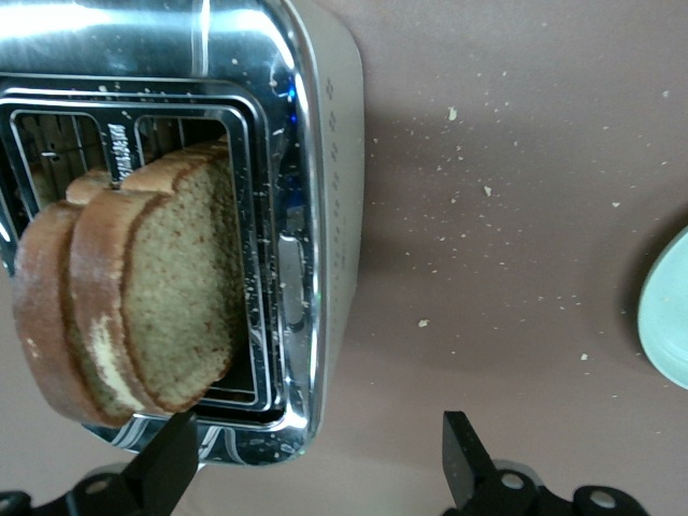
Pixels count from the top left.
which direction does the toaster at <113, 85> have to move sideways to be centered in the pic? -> Right
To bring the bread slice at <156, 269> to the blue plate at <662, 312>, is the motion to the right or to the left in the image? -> Right
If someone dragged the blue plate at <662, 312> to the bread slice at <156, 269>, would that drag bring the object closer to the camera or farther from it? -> Closer
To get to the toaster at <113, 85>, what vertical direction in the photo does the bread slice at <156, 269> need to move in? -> Up
